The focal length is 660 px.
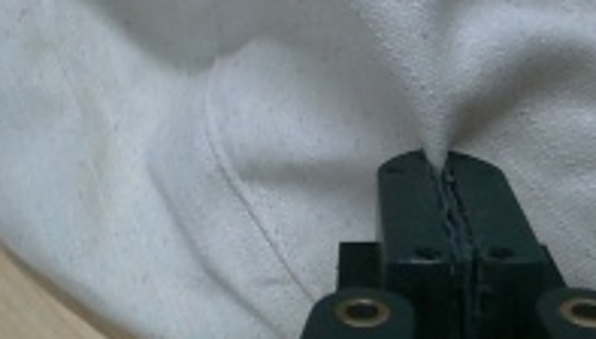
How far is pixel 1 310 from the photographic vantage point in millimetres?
170

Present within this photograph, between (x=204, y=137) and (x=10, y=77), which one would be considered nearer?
(x=204, y=137)

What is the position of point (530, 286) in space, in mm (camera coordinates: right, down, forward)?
(28, 14, 77)

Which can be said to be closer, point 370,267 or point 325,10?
point 370,267

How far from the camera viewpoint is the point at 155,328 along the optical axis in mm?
147

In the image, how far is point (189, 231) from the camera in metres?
0.155

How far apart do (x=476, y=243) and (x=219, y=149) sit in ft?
0.277

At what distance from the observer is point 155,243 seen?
0.530ft

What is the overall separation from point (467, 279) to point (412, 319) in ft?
0.048

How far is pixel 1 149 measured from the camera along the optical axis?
0.185 meters

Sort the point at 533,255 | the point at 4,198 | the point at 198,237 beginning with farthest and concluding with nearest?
the point at 4,198, the point at 198,237, the point at 533,255

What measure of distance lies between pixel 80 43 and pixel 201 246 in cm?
7.5

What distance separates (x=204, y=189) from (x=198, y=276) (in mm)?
20

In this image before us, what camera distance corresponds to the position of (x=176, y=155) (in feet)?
0.545

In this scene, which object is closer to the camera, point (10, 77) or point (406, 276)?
point (406, 276)

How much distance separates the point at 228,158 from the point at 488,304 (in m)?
0.085

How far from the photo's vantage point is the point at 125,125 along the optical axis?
0.179 meters

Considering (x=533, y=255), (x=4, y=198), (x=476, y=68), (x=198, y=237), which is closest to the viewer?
(x=533, y=255)

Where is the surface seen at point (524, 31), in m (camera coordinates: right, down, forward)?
(0.044, -0.027, 0.124)

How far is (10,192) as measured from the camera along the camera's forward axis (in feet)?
0.589

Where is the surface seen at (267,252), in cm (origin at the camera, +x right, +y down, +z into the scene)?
(-0.6, 1.7, 13.8)

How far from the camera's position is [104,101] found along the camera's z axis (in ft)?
0.600
